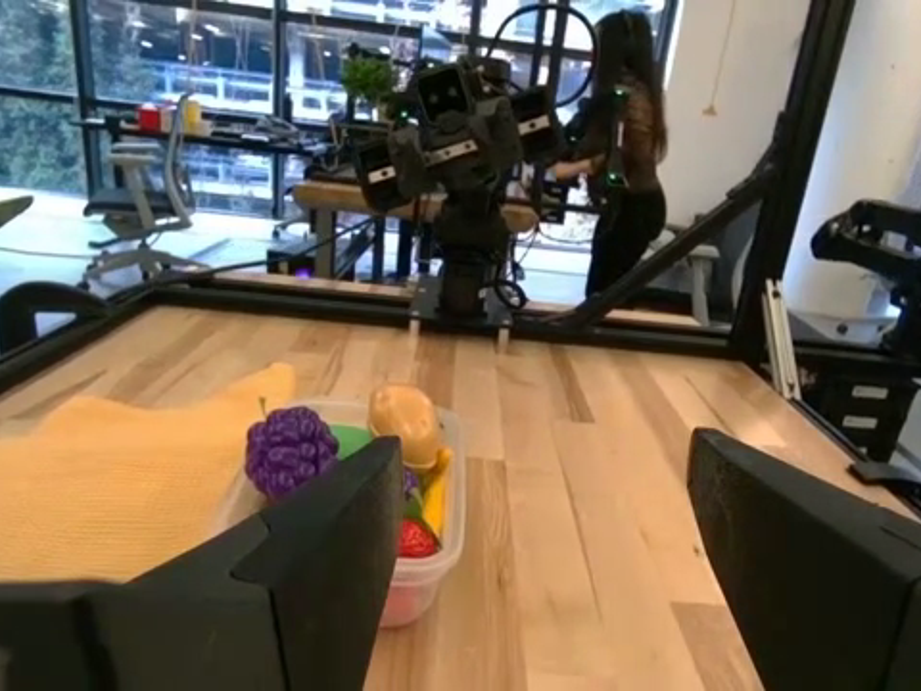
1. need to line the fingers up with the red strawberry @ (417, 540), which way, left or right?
Left for the red strawberry @ (417, 540).
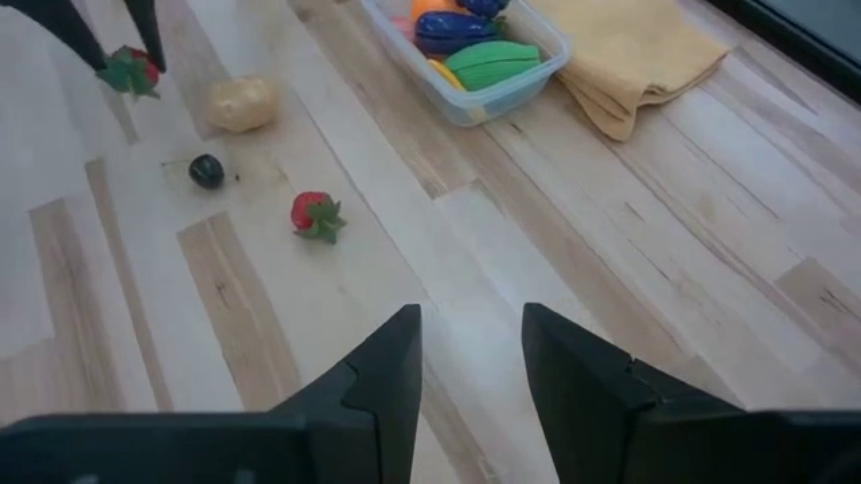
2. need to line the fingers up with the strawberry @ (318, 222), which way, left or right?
Left for the strawberry @ (318, 222).
